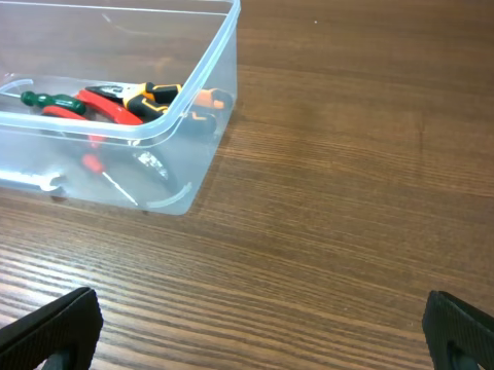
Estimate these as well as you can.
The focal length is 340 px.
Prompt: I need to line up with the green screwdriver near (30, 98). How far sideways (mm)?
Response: 247 mm left.

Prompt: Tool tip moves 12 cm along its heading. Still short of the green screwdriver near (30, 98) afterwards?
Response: Yes.

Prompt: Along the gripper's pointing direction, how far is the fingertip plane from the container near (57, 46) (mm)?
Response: Approx. 318 mm.

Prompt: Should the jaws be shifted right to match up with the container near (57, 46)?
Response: No.

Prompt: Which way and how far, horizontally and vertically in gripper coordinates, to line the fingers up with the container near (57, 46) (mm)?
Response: 228 mm left, 58 mm up.

